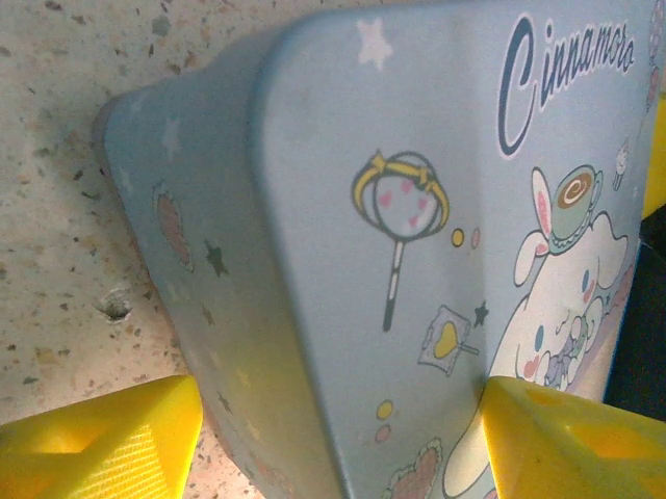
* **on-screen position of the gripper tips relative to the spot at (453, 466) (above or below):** above
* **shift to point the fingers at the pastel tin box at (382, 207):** right by 0.6 centimetres, then up by 5.4 centimetres
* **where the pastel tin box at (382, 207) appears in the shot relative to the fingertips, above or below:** above
